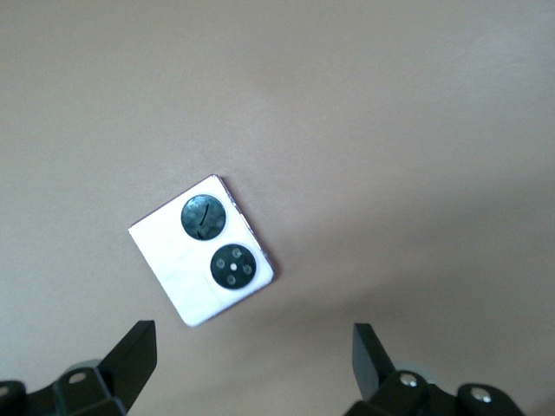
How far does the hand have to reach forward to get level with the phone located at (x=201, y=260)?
0.071 meters.
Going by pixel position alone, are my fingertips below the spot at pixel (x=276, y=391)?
No.
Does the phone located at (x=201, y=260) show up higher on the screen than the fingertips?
Yes.
